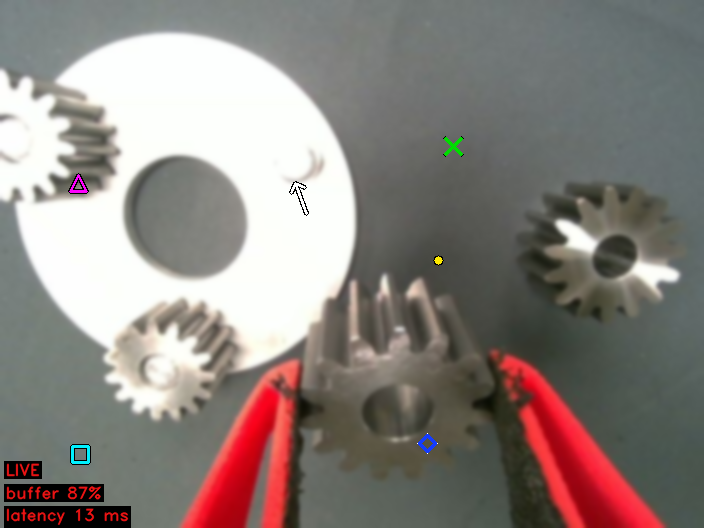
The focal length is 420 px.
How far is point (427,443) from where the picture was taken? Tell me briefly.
91 mm.
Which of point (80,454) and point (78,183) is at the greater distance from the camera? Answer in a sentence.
Point (80,454) lies farther out.
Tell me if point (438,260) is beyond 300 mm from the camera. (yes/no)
No
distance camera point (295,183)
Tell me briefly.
Estimated at 169 mm.
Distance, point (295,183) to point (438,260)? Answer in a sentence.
I'd say 69 mm.
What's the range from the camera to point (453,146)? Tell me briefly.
173 mm or so.
